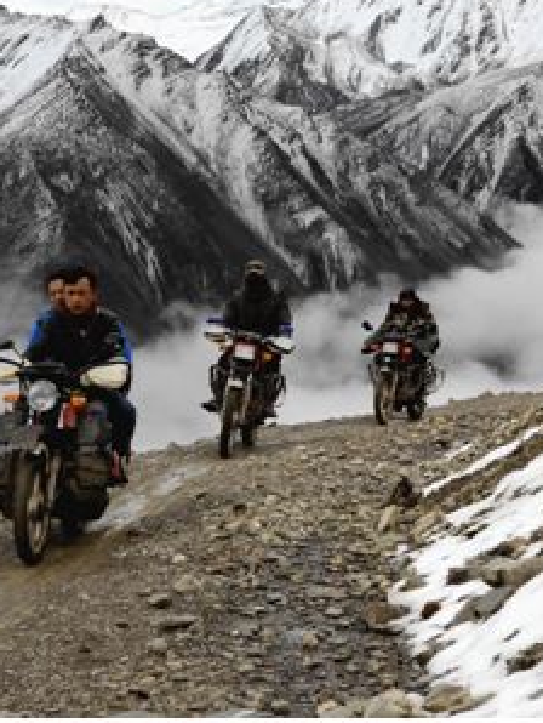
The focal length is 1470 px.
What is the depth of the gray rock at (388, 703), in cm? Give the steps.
Opposite edges: (361, 710), (423, 710)
Physical size ≈ 36.2 cm
Size in pixels = 423 - 361 = 62 px
Distance = focal length · physical size / size in pixels = 1470 · 36.2 / 62 = 858.3 cm
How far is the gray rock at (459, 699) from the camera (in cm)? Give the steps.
Opposite edges: (425, 696), (486, 700)
Physical size ≈ 35.2 cm
Size in pixels = √((486 - 425)² + (700 - 696)²) = 61 px
Distance = focal length · physical size / size in pixels = 1470 · 35.2 / 61 = 848.3 cm
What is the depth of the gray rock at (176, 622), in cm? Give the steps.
Opposite edges: (156, 624), (196, 621)
Physical size ≈ 30.5 cm
Size in pixels = √((196 - 156)² + (624 - 621)²) = 40 px
Distance = focal length · physical size / size in pixels = 1470 · 30.5 / 40 = 1120.9 cm
